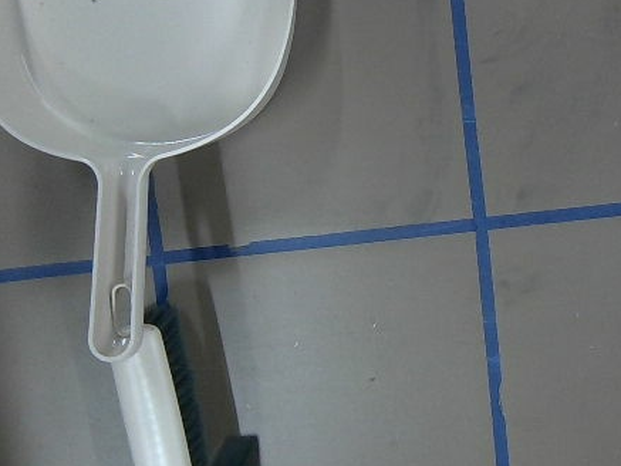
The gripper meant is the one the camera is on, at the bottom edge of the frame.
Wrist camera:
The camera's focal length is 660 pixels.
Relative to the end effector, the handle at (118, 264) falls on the left.
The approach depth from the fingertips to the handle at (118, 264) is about 261 mm.
